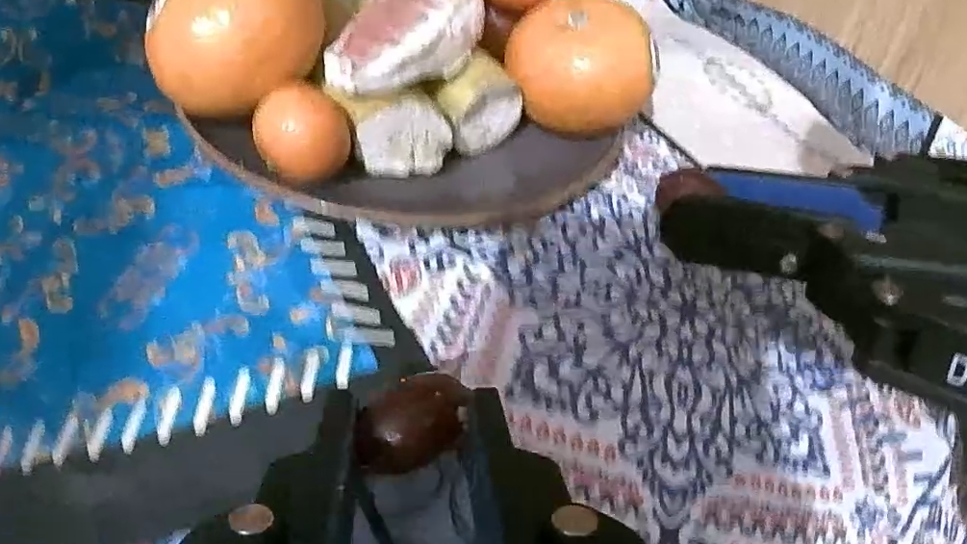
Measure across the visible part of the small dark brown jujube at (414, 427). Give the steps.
Actual span ≈ 1.8 cm
Opposite edges: (388, 389), (435, 459)
Span in pixels = sqrt((435 - 388)^2 + (459 - 389)^2) = 84 px
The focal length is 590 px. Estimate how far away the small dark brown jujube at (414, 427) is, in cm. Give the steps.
Depth = focal length * actual span / span in pixels = 590 * 1.8 / 84 = 12.6 cm
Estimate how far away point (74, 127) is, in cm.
21.3
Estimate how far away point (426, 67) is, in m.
0.193
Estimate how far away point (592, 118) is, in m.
0.218
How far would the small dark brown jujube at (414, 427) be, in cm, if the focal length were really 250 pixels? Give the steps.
Depth = focal length * actual span / span in pixels = 250 * 1.8 / 84 = 5.4 cm
